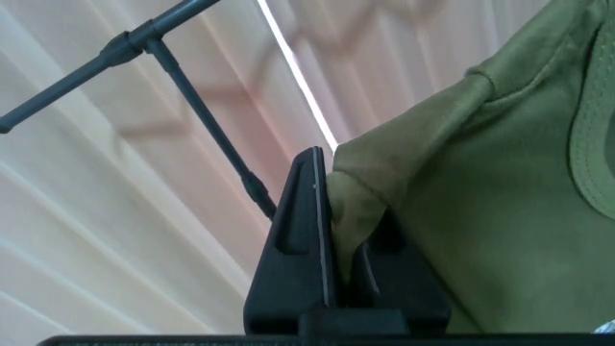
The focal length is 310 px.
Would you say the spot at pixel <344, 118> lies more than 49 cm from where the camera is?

Yes

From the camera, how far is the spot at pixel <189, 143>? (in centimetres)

72.5 cm

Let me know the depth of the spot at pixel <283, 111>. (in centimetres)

69.4 cm

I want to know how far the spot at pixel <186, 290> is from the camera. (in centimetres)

97.1 cm

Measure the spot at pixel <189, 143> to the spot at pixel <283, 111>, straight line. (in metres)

0.231 m

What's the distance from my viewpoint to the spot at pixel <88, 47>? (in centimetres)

57.7 cm

